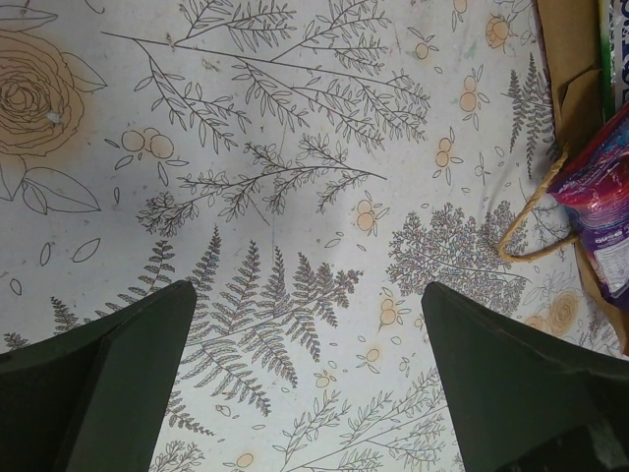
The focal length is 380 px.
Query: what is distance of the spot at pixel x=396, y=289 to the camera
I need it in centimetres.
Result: ~22.2 cm.
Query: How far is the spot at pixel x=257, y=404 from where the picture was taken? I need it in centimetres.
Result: ~19.5 cm.
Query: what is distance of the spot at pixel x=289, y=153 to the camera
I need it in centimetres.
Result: ~17.7 cm.
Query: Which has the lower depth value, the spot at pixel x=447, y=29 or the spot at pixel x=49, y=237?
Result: The spot at pixel x=49, y=237.
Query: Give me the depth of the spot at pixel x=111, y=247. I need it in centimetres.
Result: ~15.1 cm.
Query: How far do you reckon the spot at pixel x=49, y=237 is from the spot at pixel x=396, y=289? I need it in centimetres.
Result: ~16.9 cm.
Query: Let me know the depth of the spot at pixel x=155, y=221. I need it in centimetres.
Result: ~15.7 cm.
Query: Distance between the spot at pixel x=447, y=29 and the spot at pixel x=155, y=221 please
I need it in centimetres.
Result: ~17.9 cm.
